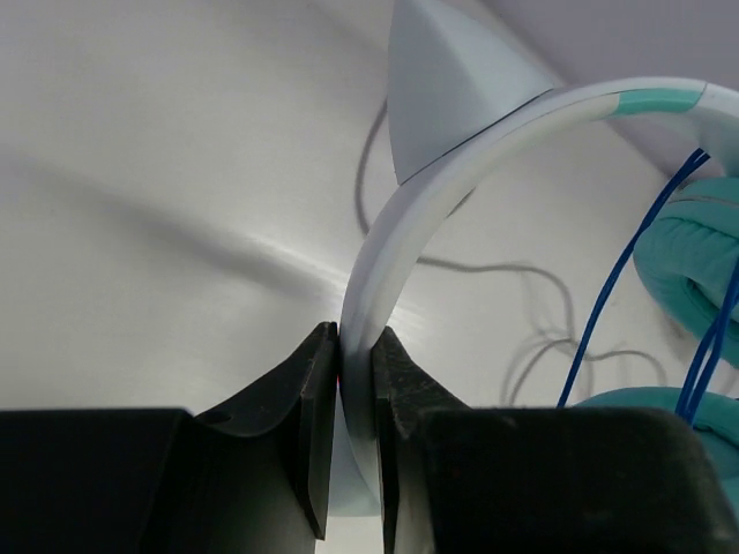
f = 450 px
1. How do the cups located at (693,260) and point (684,27) compare, which is closer to the camera?
the cups located at (693,260)
2. Say the depth of point (464,98).
4.6 inches
3. Which object lies further away from the lens, point (530,398) or point (118,267)?
point (530,398)
4. Using depth, how far is point (641,179) from the cups located at (693,260)?
18.3 inches
5. Relative to point (273,332), how far back does point (641,179) sit?
9.1 inches
6. Check whether the distance from the camera to point (721,129) exceeds 9 inches. Reply YES or NO.
NO
7. I want to know how far point (464,98) is from point (721,129).
2.8 inches
